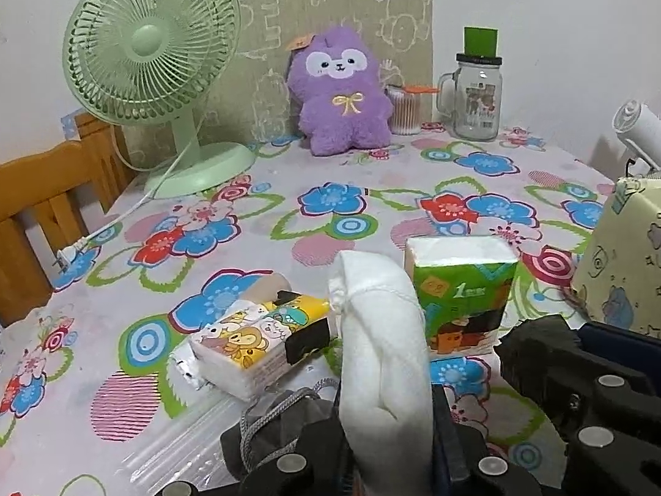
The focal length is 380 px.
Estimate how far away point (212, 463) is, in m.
0.17
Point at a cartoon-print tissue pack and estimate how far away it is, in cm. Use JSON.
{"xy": [254, 345], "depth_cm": 17.8}
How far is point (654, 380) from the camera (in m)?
0.10
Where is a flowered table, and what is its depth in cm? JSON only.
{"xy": [236, 210], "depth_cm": 38.9}
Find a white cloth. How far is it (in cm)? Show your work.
Pixel: (383, 357)
Edge pixels: (339, 405), (431, 397)
Apparent span = sqrt((431 - 339)**2 + (405 - 397)**2) = 92 px
Actual span ~ 2.1 cm
Distance from the camera = focal length * actual span / apparent span = 380 * 2.1 / 92 = 8.7 cm
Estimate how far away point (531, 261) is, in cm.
29.9
